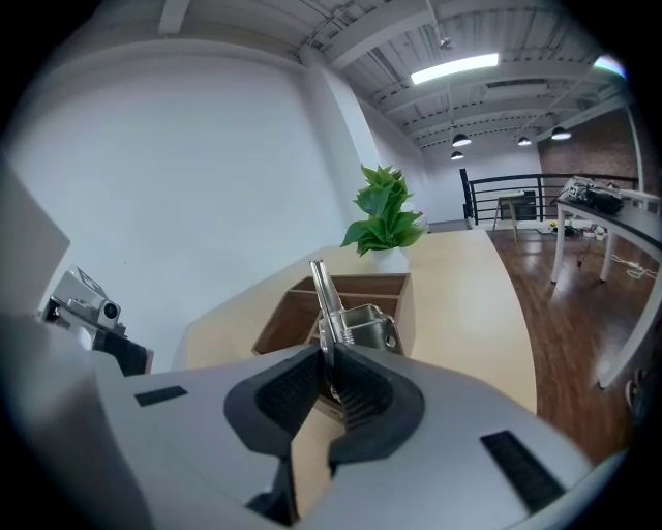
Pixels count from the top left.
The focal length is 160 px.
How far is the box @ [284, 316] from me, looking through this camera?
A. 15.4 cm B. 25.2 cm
B. 25.2 cm

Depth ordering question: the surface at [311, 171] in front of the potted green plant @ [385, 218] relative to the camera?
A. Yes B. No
B. No

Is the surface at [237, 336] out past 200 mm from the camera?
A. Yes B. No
A. Yes

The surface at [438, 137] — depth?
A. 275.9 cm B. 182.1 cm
A. 275.9 cm

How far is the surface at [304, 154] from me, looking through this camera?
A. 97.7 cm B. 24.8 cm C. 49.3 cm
A. 97.7 cm

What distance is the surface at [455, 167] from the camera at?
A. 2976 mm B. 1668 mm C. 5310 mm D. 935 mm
A. 2976 mm

